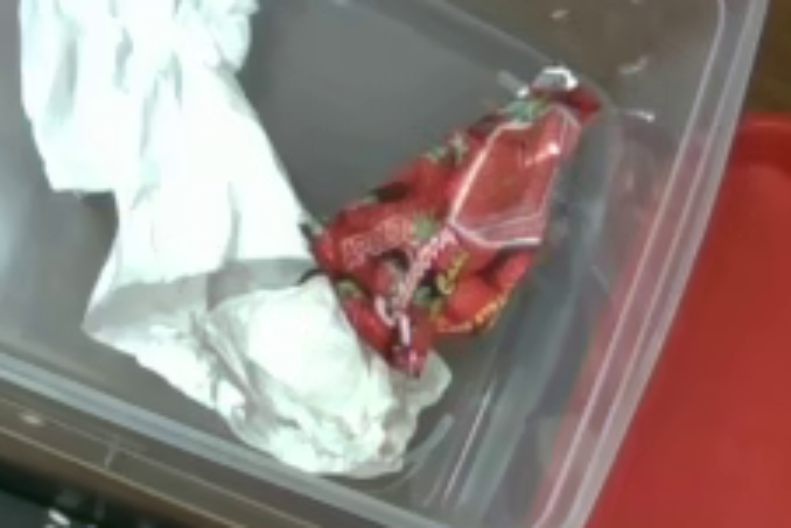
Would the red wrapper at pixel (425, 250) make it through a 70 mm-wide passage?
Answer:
yes
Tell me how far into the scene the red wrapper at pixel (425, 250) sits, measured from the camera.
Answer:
354 mm
